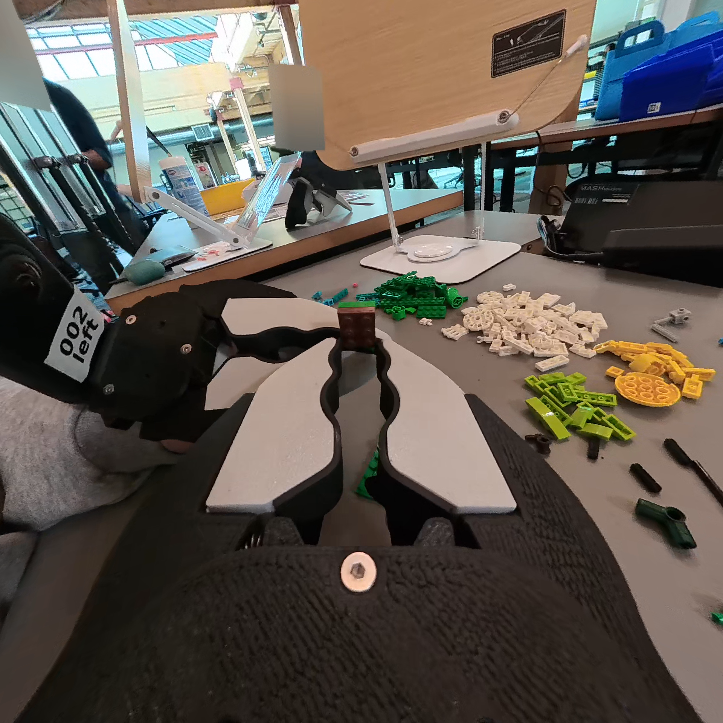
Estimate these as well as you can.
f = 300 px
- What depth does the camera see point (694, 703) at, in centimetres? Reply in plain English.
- The range from the camera to point (694, 703) is 10.1 cm.
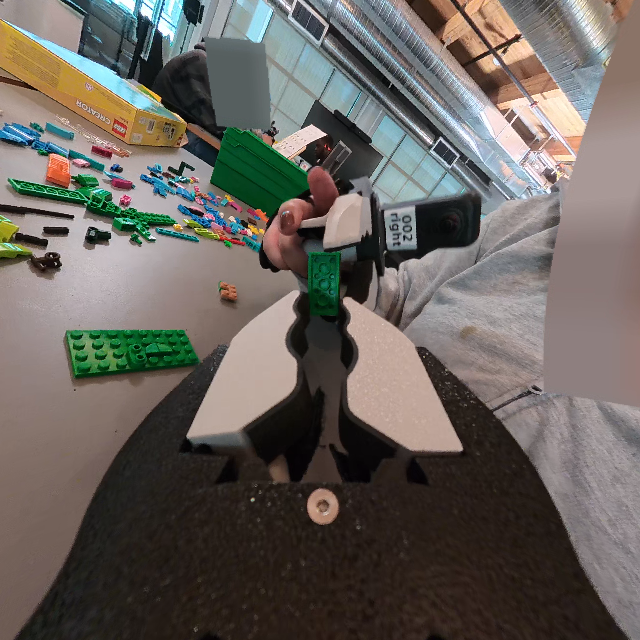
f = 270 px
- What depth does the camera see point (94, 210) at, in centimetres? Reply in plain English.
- The range from the camera to point (94, 210) is 25.1 cm.
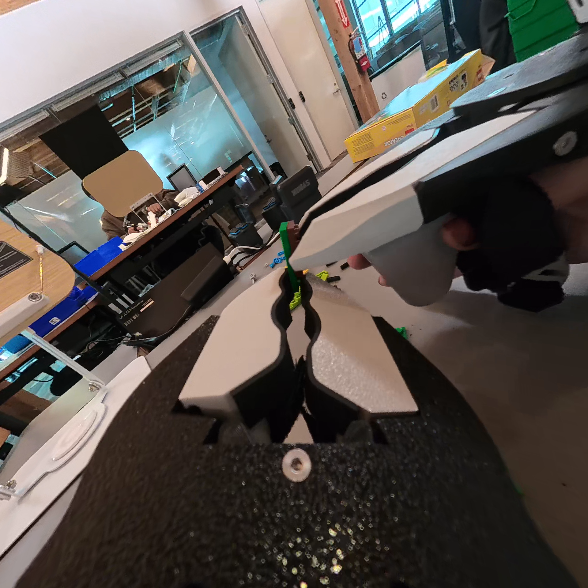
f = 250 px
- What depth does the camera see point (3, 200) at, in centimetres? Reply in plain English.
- The range from the camera to point (3, 200) is 113.0 cm.
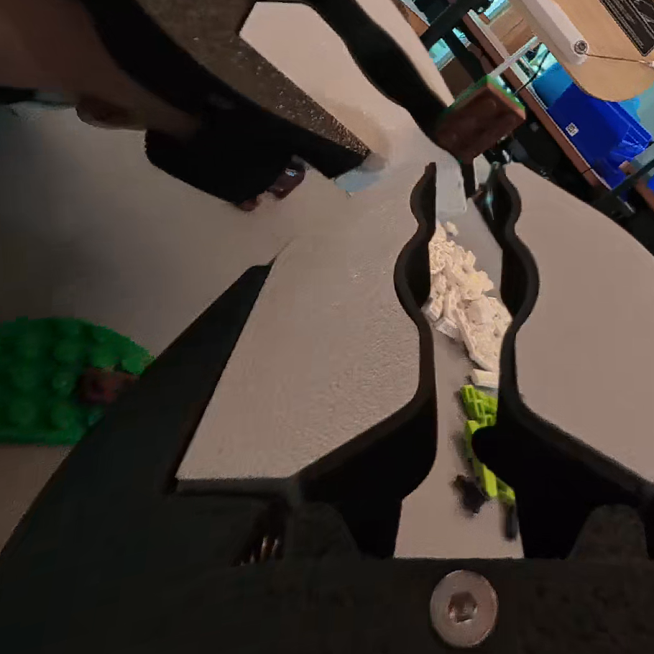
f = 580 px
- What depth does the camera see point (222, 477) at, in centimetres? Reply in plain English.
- The range from the camera to point (222, 477) is 7.4 cm.
